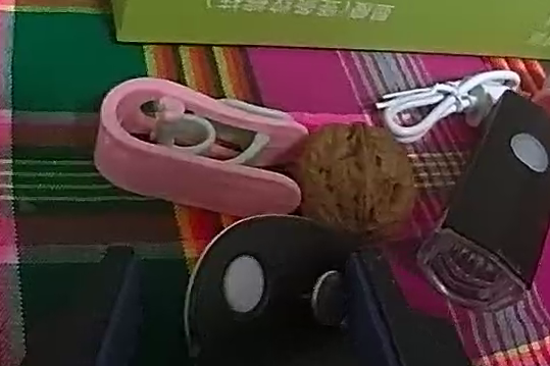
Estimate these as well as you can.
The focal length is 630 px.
Suppose the black disc and the pink clip swapped positions. From the camera's view, which side of the pink clip would the black disc sit on, right or left? left
Suppose a cable pulls the black disc and the green box lid toward the lens at the same speed. Does the black disc arrive first? yes
Taking the top-left corner as the origin, which would have the minimum y pixel coordinate, the black disc or the pink clip? the pink clip
As a shutter curtain closes across the frame starting from the left, which is hidden last, the green box lid or the pink clip? the green box lid
Suppose someone insists the green box lid is not closer to the camera than the black disc. Are they wrong or right? right
